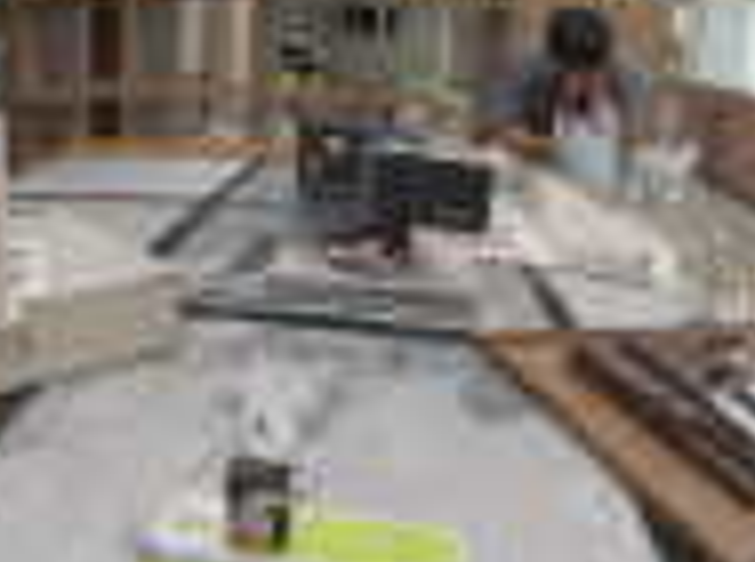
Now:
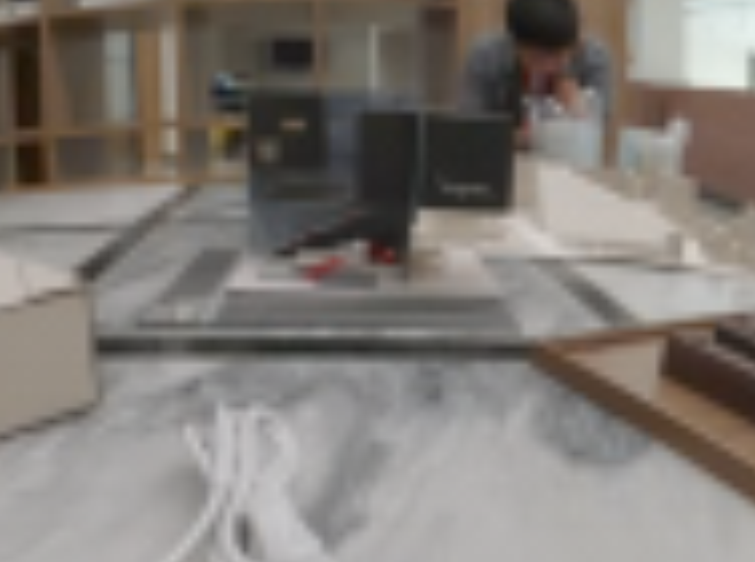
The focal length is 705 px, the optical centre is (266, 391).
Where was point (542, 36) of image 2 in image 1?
[577, 54]
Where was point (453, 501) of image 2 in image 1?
[388, 427]
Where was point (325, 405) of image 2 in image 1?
[324, 363]
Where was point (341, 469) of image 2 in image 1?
[325, 402]
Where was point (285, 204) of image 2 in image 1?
[322, 205]
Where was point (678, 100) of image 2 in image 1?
[734, 107]
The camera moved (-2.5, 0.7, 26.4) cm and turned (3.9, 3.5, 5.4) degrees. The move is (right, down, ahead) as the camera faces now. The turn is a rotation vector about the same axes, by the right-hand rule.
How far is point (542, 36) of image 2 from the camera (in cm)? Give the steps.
Match in image 1: (577, 54)
Lens distortion: too large to triangulate
Estimated depth ≈ 161.2 cm
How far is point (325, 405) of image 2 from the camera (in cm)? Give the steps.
Match in image 1: (324, 363)
Lens distortion: small
Without the rotation = (324, 363) rotated by (-3.9, -3.5, -5.4) degrees = (280, 408)
Parallax in x = 280 - 325 = -45 px
Pixels from centre = 280 - 266 = 14 px
Depth = (focal length * move right - pixels from centre * move ahead) / parallax = (705 * (-2.5) - 14 * 26.4) / (-45) = (-1762.5 - 369.6) / (-45) = -2132.1 / (-45) = 47.4 cm
